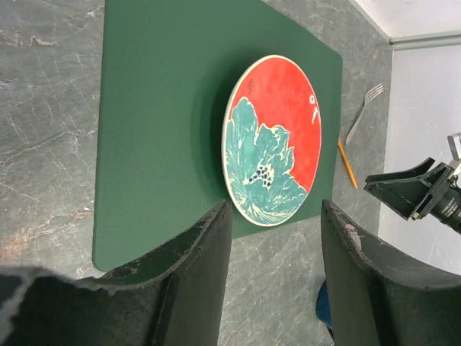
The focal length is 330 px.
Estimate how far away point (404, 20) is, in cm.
78.4
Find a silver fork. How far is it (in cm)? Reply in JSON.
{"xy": [376, 91], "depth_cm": 79.2}
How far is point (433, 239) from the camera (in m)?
0.864
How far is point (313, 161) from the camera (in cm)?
50.9
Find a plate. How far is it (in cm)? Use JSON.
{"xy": [270, 143], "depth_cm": 43.6}
